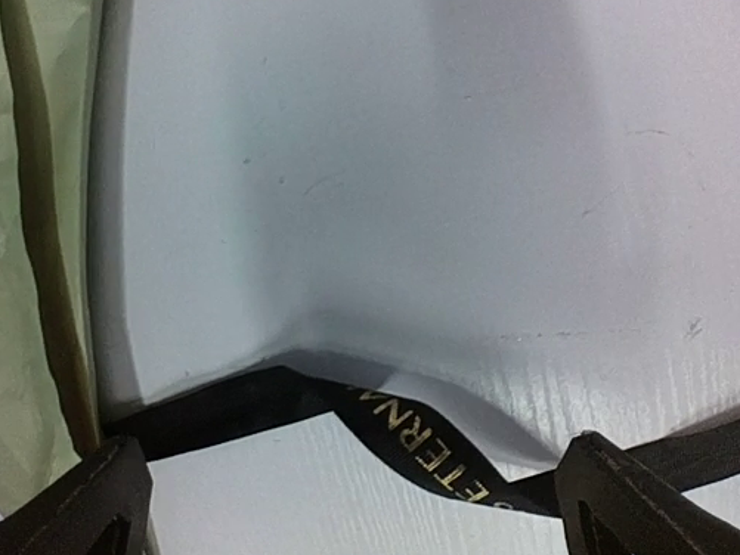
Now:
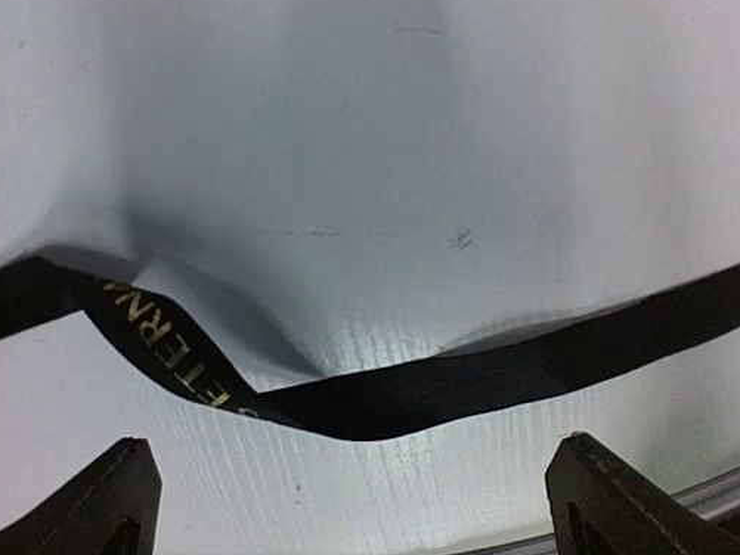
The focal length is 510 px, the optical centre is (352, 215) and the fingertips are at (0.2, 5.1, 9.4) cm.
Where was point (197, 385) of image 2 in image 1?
[455, 484]
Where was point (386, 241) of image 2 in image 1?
[626, 335]
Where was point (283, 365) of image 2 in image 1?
[527, 456]
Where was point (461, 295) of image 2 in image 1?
[692, 379]
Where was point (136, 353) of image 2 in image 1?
[395, 457]
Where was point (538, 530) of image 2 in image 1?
out of view
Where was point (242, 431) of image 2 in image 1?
[486, 519]
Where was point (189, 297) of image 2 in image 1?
[438, 399]
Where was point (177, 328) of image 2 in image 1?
[438, 433]
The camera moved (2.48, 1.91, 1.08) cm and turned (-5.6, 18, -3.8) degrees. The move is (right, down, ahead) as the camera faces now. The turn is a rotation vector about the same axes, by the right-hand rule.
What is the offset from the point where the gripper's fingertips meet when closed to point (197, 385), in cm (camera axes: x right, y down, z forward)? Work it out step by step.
Match in image 1: (455, 484)
Lens distortion: too large to triangulate
Depth by eye ≈ 13.4 cm
Right of the camera ≈ -4.4 cm
Down from the camera ≈ 4.8 cm
Offset = (right, down, depth) - fingertips = (-4.4, 4.8, 13.4) - (0.2, 5.1, 9.4) = (-4.6, -0.3, 4.0) cm
Between the fingers? no
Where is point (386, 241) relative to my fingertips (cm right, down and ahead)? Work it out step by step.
Match in image 1: (626, 335)
Lens distortion: too large to triangulate
Depth by eye ≈ 15.1 cm
Right of the camera = (x - centre x) · depth / focal length = (386 - 352) · 15.1 / 510 = 1.0 cm
Down from the camera = (y - centre y) · depth / focal length = (241 - 215) · 15.1 / 510 = 0.8 cm
Offset = (right, down, depth) - fingertips = (1.0, 0.8, 15.1) - (0.2, 5.1, 9.4) = (0.8, -4.3, 5.7) cm
Between the fingers? no
